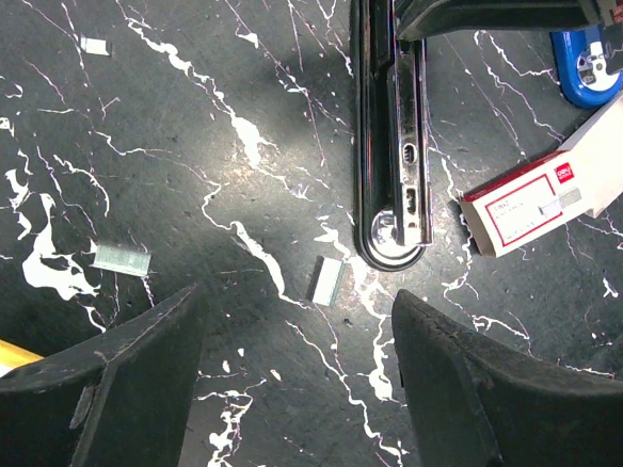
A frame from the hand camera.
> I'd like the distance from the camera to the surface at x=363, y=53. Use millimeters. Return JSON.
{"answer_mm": 229}
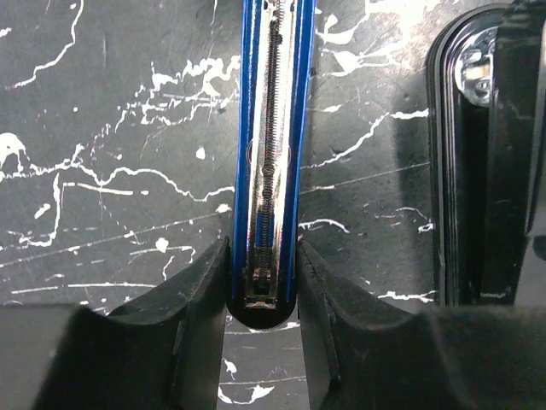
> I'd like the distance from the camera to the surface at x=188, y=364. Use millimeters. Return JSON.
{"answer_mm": 75}
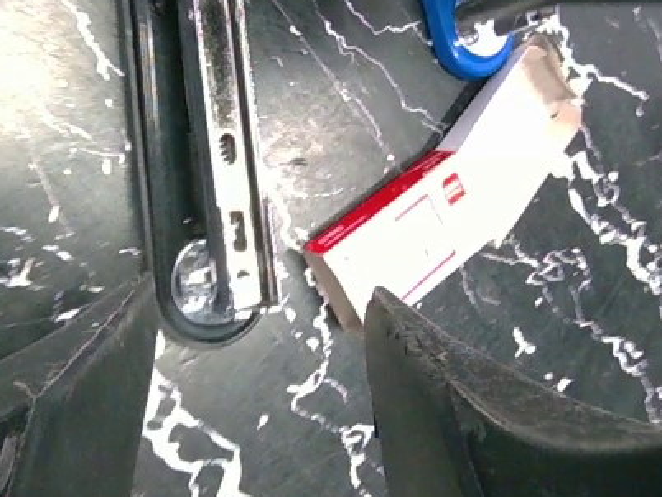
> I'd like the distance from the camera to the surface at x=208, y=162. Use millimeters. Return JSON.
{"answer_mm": 180}
